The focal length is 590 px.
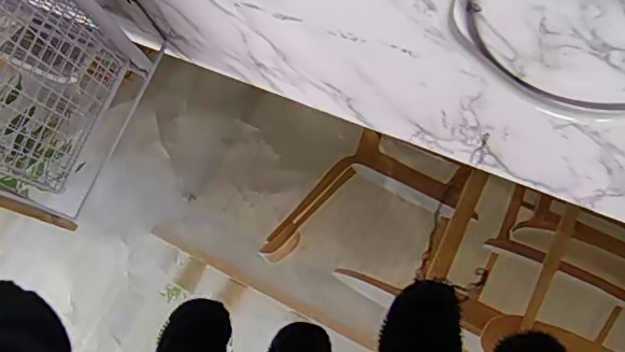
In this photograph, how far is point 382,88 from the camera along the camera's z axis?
39.0 centimetres

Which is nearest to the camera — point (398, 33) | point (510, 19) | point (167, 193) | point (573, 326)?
point (510, 19)

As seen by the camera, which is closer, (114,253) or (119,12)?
(119,12)

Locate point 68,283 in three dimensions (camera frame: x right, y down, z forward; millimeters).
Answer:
(-306, 134, 693)

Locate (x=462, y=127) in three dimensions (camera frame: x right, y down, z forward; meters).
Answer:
(0.091, -0.028, 0.386)

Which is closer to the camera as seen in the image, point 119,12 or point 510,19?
point 510,19

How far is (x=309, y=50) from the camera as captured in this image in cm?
38.6

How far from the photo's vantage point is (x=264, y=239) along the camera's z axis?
0.67m

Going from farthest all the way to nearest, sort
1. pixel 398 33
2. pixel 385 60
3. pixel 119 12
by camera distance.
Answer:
pixel 119 12, pixel 385 60, pixel 398 33

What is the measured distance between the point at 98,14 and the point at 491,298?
44.5 centimetres

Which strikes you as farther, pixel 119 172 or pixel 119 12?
pixel 119 172

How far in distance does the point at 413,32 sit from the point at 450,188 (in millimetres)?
383

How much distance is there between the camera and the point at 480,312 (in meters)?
0.60

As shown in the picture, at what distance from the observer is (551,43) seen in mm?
260

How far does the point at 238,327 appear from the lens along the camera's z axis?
0.62 m

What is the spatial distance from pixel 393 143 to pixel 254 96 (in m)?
0.19

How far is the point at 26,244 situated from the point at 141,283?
0.19 meters

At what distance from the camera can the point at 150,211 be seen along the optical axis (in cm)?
71.5

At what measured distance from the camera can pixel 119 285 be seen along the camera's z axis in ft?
2.22

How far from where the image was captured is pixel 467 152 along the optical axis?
42.4cm

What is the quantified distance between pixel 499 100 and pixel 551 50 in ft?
0.21

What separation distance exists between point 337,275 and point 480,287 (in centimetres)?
14.4

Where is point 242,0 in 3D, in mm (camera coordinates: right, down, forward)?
(-43, -103, 360)
